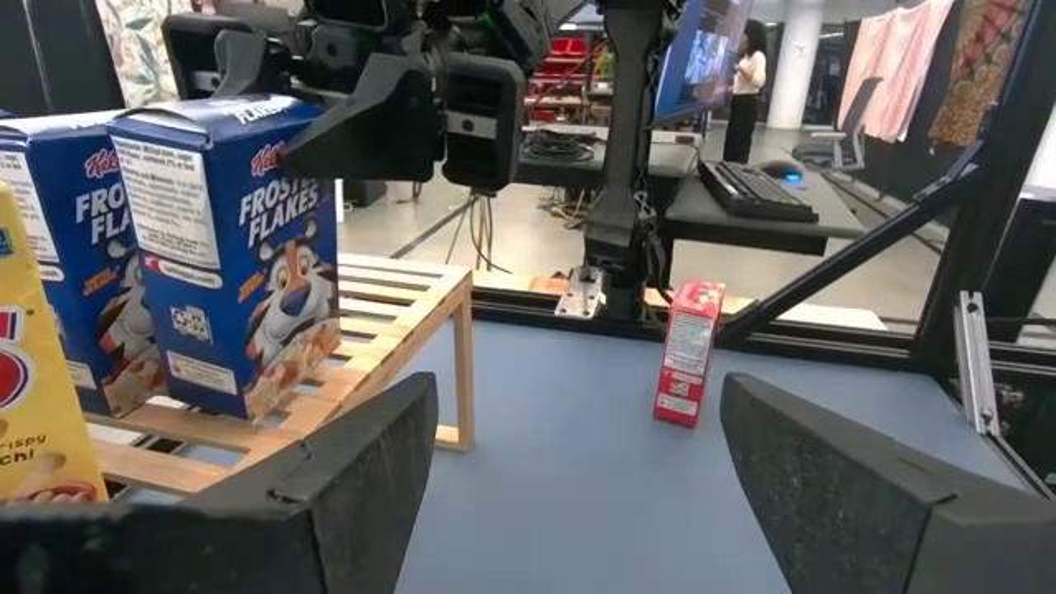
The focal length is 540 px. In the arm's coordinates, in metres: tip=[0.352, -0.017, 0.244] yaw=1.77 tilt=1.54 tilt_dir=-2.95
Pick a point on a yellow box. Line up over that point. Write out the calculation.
Yellow box: pixel (50, 464)
Spot straight below the gripper: below the picture
Gap right in the picture ≈ -0.144 m
Gap up in the picture ≈ 0.026 m
Picture right, in the arm's axes = (cos(yaw), sin(yaw)) = (cos(1.77), sin(1.77)) = (-0.198, 0.980)
Picture up, in the arm's axes = (-sin(yaw), cos(yaw)) = (-0.980, -0.198)
Move = gap right × picture right + gap up × picture up = -0.144 × (-0.198, 0.980) + 0.026 × (-0.980, -0.198) = (0.003, -0.146) m
New position = tip + move = (0.352, -0.017) + (0.003, -0.146) = (0.355, -0.163) m
Length of the move = √(0.003² + (-0.146)²) = 0.146 m
Lined up before the move (within 0.02 m)? 0.146 ≥ 0.02, so no
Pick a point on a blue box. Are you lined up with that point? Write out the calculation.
Blue box: pixel (60, 174)
Spot straight below the gripper: below the picture
Gap right in the picture ≈ -0.188 m
Gap up in the picture ≈ 0.106 m
Picture right, in the arm's axes = (cos(yaw), sin(yaw)) = (cos(1.77), sin(1.77)) = (-0.198, 0.980)
Picture up, in the arm's axes = (-sin(yaw), cos(yaw)) = (-0.980, -0.198)
Move = gap right × picture right + gap up × picture up = -0.188 × (-0.198, 0.980) + 0.106 × (-0.980, -0.198) = (-0.067, -0.205) m
New position = tip + move = (0.352, -0.017) + (-0.067, -0.205) = (0.285, -0.222) m
Length of the move = √((-0.067)² + (-0.205)²) = 0.216 m
Lined up (within 0.02 m)? 0.216 ≥ 0.02, so no
